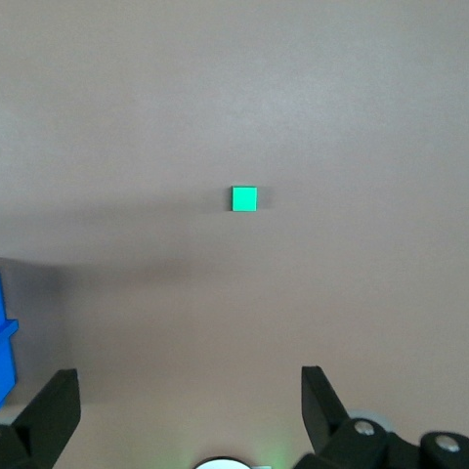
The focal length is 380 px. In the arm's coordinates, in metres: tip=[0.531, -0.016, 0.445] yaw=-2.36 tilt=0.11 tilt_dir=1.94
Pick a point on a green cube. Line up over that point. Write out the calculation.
Green cube: pixel (243, 198)
Spot straight below the gripper: (218, 213)
Error right in the image ≈ 0.038 m
Error up in the image ≈ 0.027 m
Image right, in the arm's axes = (cos(yaw), sin(yaw)) = (cos(-2.36), sin(-2.36)) = (-0.710, -0.704)
Image up, in the arm's axes = (-sin(yaw), cos(yaw)) = (0.704, -0.710)
Move = error right * image right + error up * image up = 0.038 * (-0.710, -0.704) + 0.027 * (0.704, -0.710) = (-0.008, -0.046) m
Target = tip + move = (0.531, -0.016) + (-0.008, -0.046) = (0.523, -0.062) m
Distance to move = sqrt((-0.008)^2 + (-0.046)^2) = 0.047 m
Lined up already (within 0.02 m)? 0.047 >= 0.02, so no
